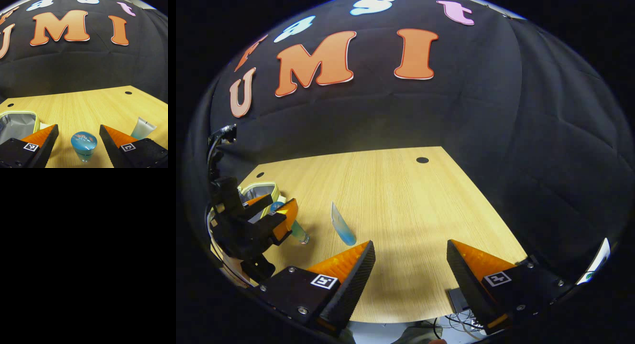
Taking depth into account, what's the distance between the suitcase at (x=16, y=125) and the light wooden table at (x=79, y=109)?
About 32.2 centimeters.
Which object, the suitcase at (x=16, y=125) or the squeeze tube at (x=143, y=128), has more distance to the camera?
The suitcase.
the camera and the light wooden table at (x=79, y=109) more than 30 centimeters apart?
Yes.
